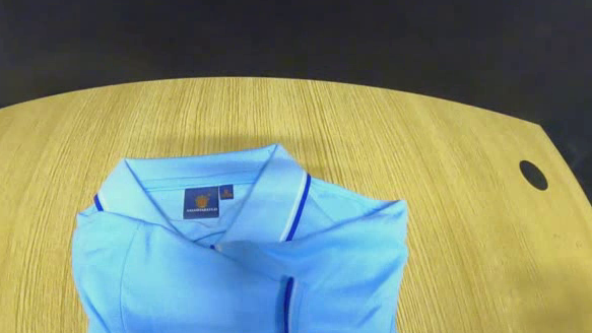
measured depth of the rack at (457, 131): Rack not found.
light blue shirt pixel: (243, 302)
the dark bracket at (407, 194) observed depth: Not in this picture.
